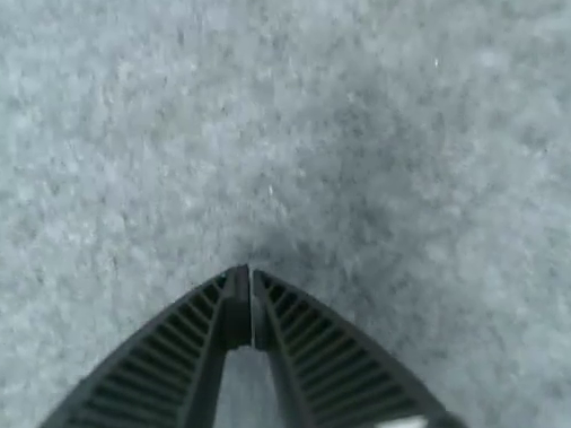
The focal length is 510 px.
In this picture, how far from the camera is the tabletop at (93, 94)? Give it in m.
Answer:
0.180 meters
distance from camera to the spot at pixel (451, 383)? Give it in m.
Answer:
0.159 meters
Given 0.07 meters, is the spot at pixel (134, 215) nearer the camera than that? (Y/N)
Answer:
N
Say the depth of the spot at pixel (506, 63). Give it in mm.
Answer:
195 millimeters
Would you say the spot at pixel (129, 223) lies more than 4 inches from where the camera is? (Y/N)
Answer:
Y
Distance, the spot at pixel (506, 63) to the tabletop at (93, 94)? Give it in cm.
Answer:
15.5 centimeters
